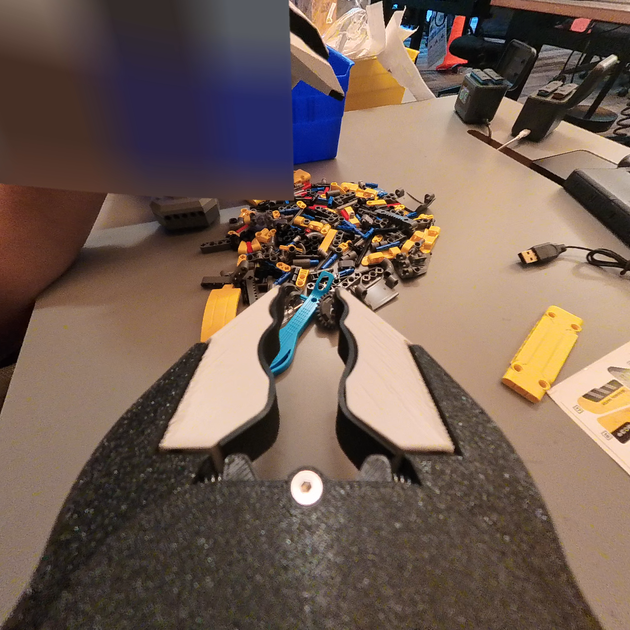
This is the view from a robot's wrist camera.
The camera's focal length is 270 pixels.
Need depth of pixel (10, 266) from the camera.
21.7 centimetres
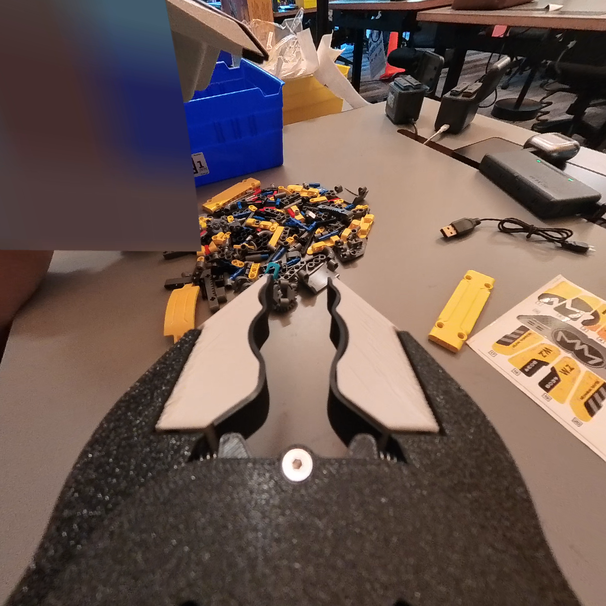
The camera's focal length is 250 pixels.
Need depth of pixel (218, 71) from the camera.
44.3 centimetres
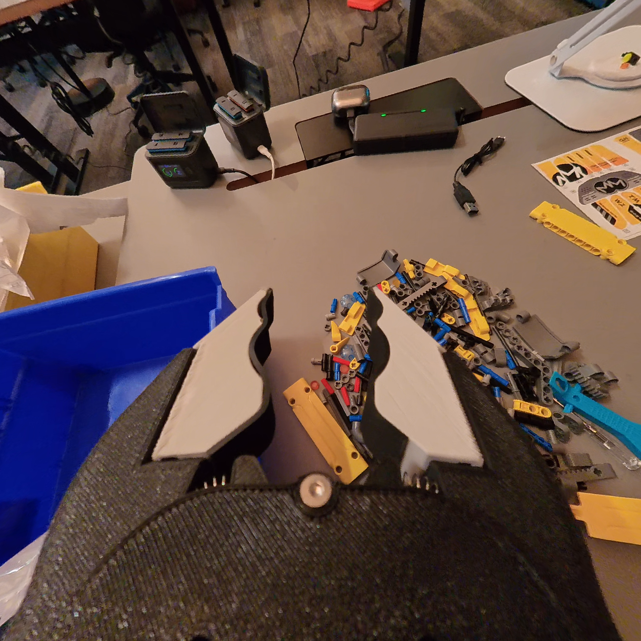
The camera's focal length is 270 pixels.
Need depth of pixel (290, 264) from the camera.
30.7 centimetres
